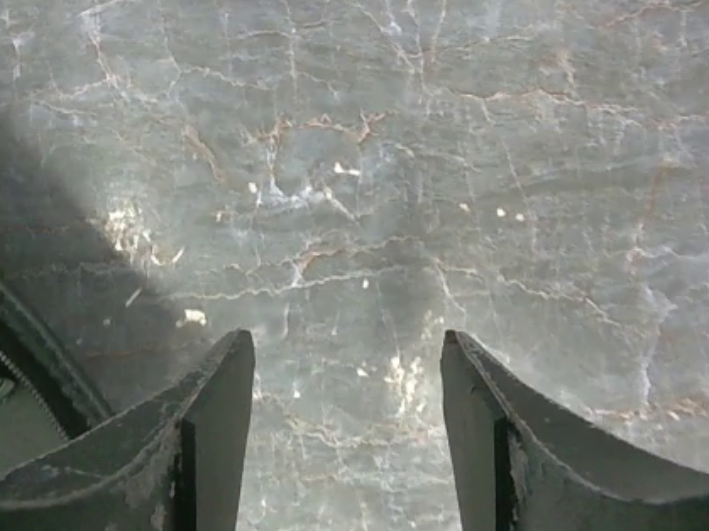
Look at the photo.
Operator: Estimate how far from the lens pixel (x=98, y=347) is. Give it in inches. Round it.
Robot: approx. 10 in
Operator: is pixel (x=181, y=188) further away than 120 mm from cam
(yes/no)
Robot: yes
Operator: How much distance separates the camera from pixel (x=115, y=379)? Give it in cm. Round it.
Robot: approx. 24 cm
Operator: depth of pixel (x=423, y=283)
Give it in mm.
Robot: approx. 243 mm
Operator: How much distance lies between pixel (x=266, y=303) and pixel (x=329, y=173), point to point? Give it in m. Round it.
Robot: approx. 0.05 m
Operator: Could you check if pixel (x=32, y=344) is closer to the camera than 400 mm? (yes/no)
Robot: yes
